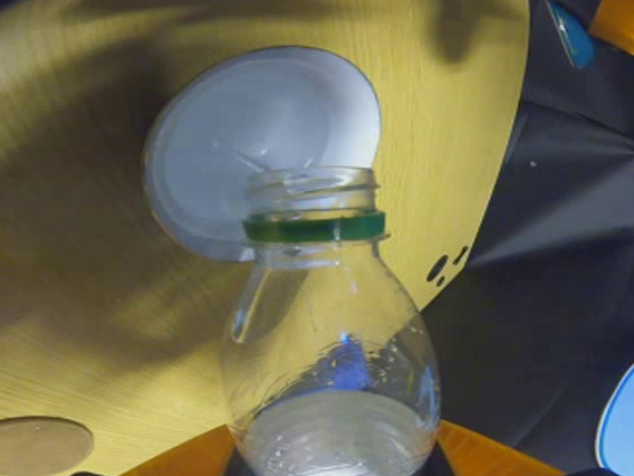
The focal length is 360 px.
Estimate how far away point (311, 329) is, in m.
0.084
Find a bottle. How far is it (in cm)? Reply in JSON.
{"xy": [328, 354], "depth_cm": 8.5}
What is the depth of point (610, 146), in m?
0.428
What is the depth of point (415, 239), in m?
0.377
